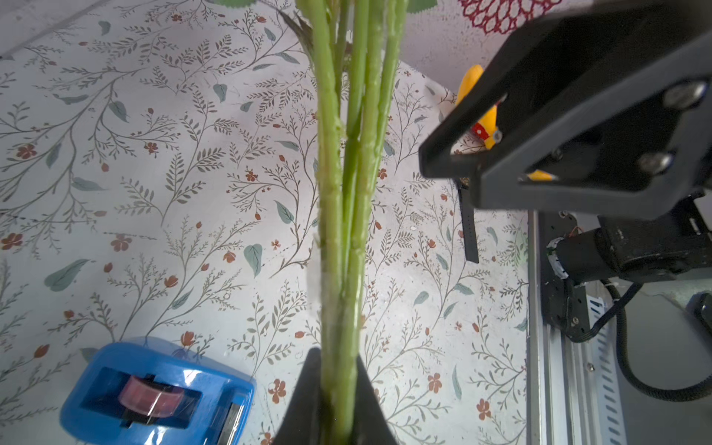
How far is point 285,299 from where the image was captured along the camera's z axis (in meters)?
0.258

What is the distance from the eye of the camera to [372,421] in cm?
6.1

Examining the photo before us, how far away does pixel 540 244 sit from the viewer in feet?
1.283

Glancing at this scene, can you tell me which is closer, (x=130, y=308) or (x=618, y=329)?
(x=130, y=308)

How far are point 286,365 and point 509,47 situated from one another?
0.270 metres

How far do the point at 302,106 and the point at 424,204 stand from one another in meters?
0.223

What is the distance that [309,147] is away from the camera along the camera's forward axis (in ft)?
1.113

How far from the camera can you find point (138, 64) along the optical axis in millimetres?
316

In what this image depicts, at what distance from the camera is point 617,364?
34.6cm

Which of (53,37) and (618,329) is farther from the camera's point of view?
(618,329)

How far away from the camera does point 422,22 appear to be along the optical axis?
1.624ft

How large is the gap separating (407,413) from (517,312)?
0.661ft

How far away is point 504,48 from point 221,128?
30.3 cm

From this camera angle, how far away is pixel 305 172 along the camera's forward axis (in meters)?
0.323

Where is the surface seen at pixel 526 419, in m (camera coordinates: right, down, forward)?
(0.215, 0.213, 0.283)

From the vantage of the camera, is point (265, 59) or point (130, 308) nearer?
point (130, 308)

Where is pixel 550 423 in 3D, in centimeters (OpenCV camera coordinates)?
(24.8, 22.1, 28.9)

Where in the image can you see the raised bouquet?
(346, 193)
